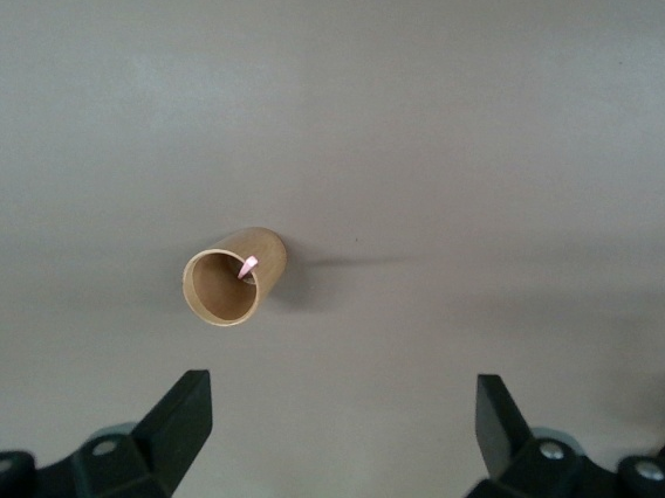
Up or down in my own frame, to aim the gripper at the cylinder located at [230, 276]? down
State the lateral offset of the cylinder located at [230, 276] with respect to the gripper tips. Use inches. left: 6.4 in
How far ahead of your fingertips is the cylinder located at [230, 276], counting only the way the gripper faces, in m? 0.377 m
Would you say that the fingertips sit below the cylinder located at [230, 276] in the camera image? yes
